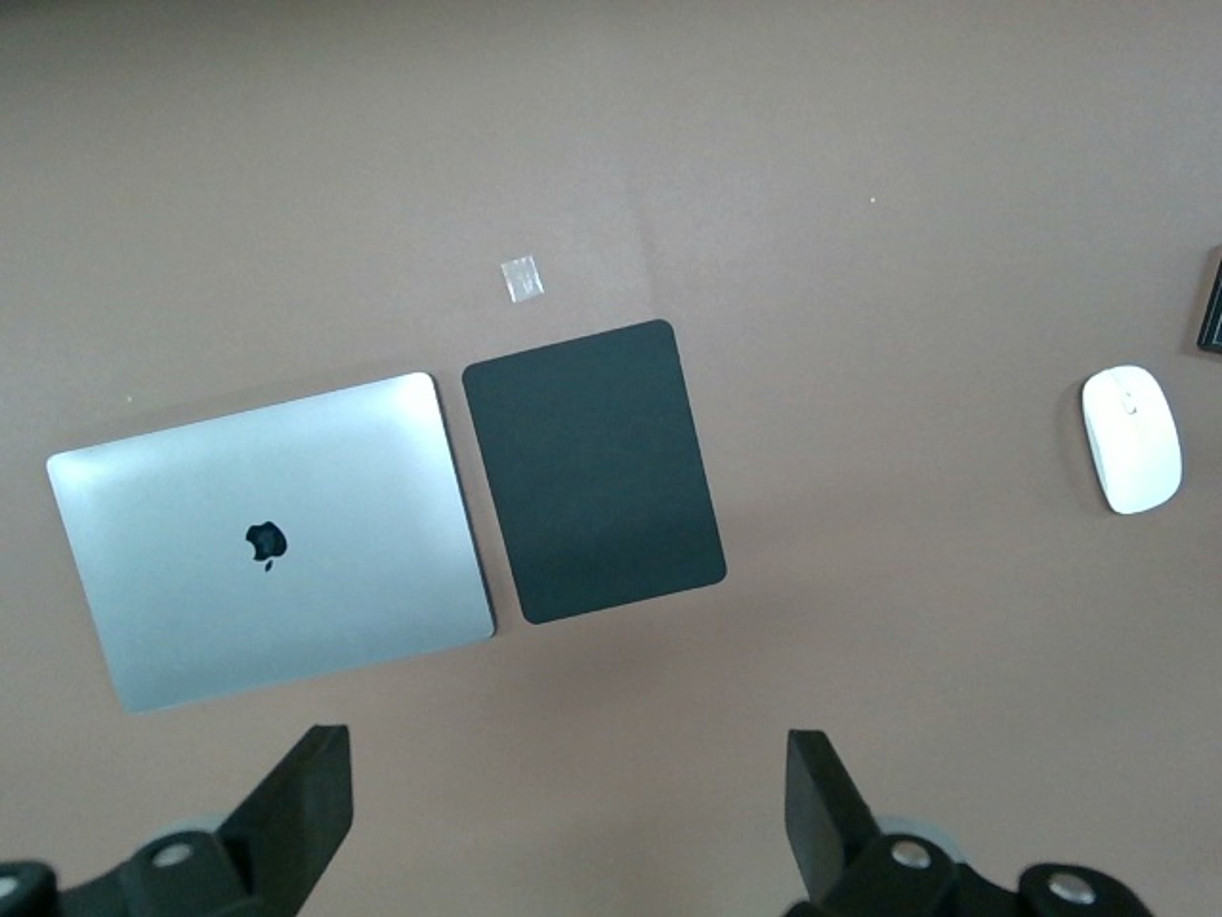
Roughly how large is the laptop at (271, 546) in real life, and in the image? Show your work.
Physical size ≈ 30.7 cm
Endpoints: (84, 589), (462, 503)
Size in pixels = √((462 − 84)² + (589 − 503)²) = 388 px
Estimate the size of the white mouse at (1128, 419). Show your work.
Physical size ≈ 11.2 cm
Endpoints: (1115, 367), (1151, 508)
Size in pixels = √((1151 − 1115)² + (508 − 367)²) = 146 px
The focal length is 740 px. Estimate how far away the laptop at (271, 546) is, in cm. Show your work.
Distance from the camera = focal length × physical size ÷ size in pixels = 740 × 30.7 ÷ 388 = 58.6 cm
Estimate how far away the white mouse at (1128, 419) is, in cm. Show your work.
Distance from the camera = focal length × physical size ÷ size in pixels = 740 × 11.2 ÷ 146 = 56.8 cm
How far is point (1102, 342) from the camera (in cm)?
55.9
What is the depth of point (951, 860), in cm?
10.1
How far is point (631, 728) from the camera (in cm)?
59.4
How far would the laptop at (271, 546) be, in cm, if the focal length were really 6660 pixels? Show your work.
Distance from the camera = focal length × physical size ÷ size in pixels = 6660 × 30.7 ÷ 388 = 527.0 cm
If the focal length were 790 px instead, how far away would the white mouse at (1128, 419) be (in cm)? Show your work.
Distance from the camera = focal length × physical size ÷ size in pixels = 790 × 11.2 ÷ 146 = 60.6 cm
